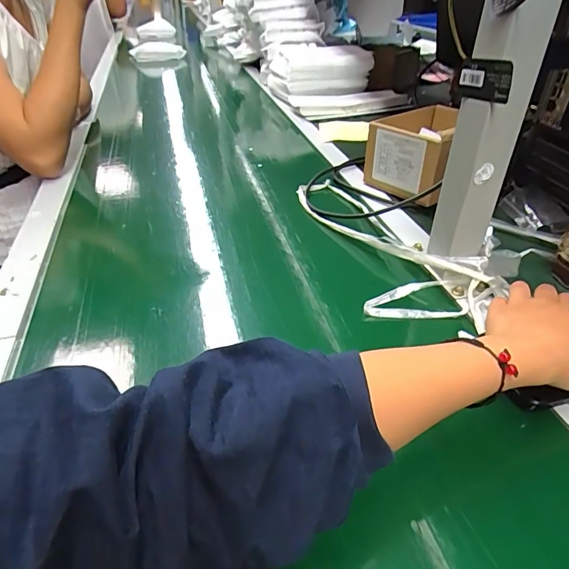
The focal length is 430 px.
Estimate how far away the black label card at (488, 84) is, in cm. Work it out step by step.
Edge pixels: (457, 81), (511, 81)
Real size ≈ 4.3 cm
Size in the image = 511 - 457 = 54 px
Distance from the camera = focal length · real size / size in the image = 430 · 4.3 / 54 = 34.2 cm
